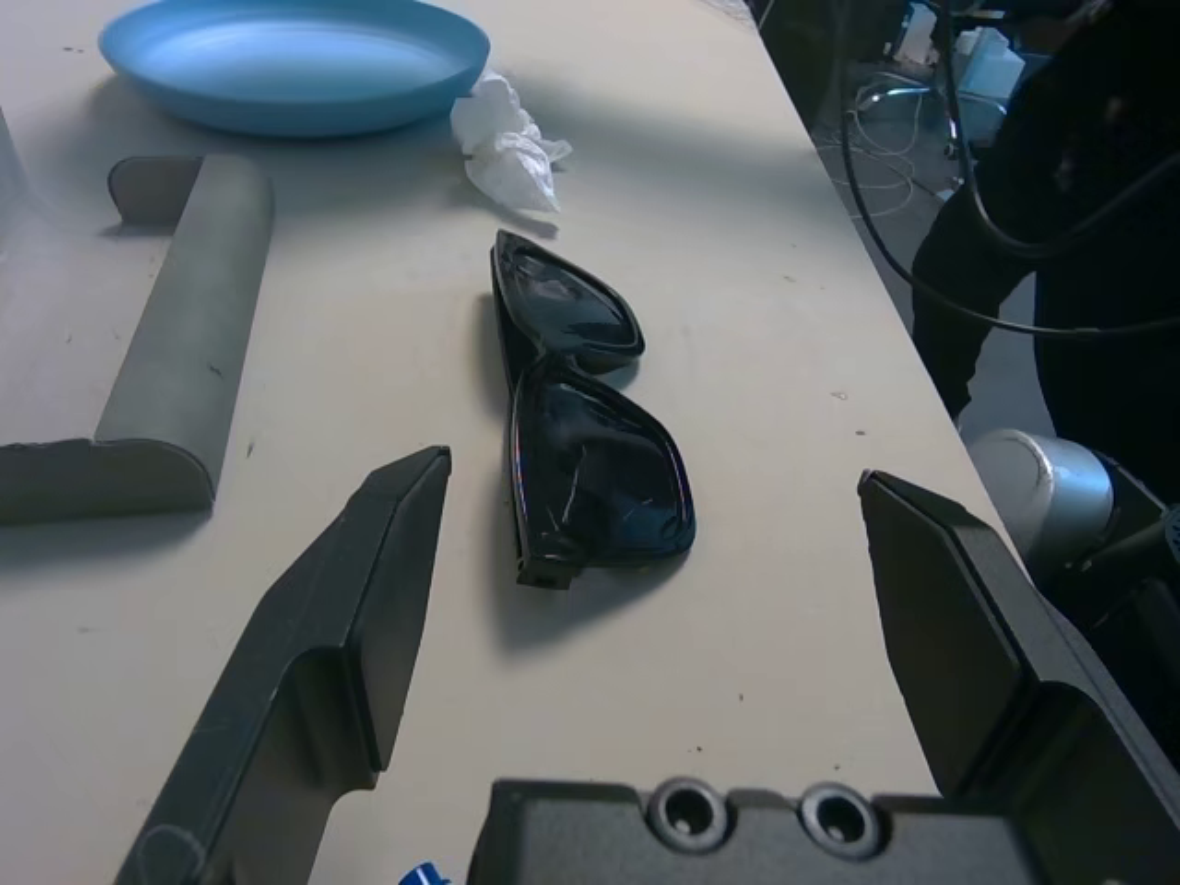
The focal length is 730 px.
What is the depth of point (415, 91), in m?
0.345
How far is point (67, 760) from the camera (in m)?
0.148
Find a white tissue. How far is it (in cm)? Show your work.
Pixel: (509, 157)
Opposite edges: (476, 185), (536, 127)
Apparent size = sqrt((536 - 476)**2 + (185 - 127)**2) = 83 px
Real size ~ 3.9 cm
Depth = focal length * real size / apparent size = 730 * 3.9 / 83 = 34.3 cm
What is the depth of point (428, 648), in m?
0.173
